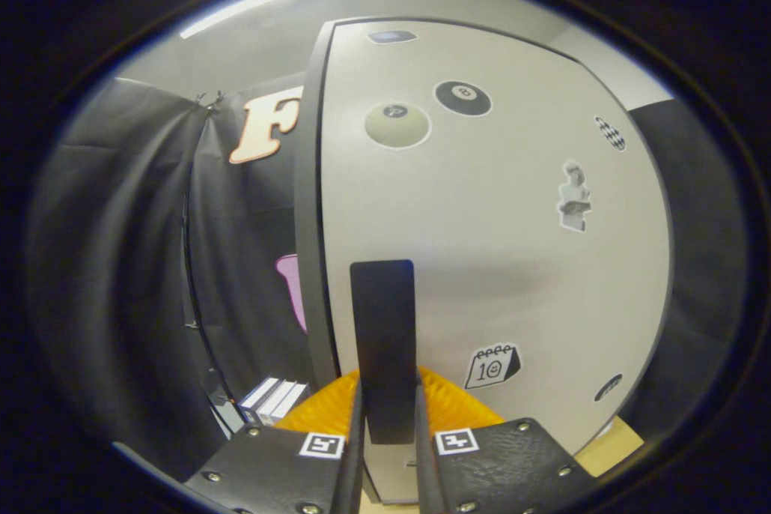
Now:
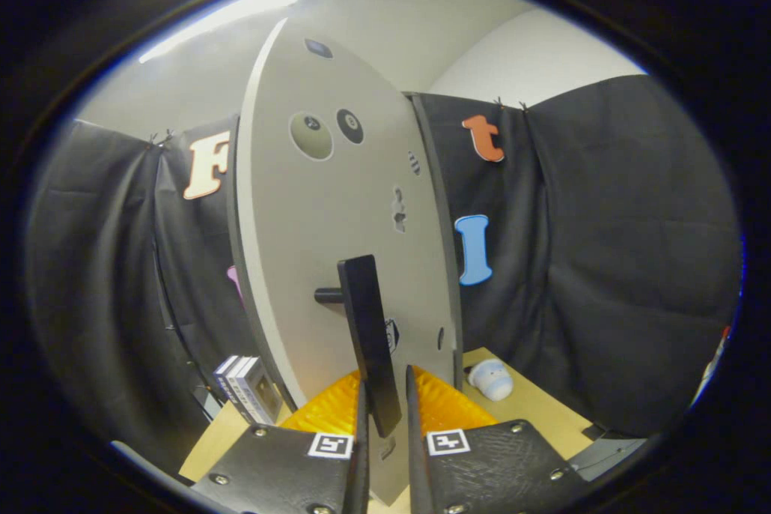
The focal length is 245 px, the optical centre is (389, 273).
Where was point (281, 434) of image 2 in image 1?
on the gripper
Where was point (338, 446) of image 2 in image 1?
on the gripper
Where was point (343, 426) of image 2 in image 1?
on the gripper
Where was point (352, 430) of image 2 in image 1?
on the gripper
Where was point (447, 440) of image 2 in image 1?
on the gripper
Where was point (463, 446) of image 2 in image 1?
on the gripper
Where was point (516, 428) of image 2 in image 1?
on the gripper
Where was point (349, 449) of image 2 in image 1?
on the gripper
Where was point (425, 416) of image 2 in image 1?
on the gripper
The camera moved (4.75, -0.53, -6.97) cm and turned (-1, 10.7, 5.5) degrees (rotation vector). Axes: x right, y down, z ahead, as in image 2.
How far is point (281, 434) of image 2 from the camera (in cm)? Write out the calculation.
Same point in image 1: it moves with the camera, so can't triangulate
Depth ≈ 6.4 cm
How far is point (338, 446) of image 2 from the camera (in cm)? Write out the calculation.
Same point in image 1: it moves with the camera, so can't triangulate
Depth ≈ 6.2 cm
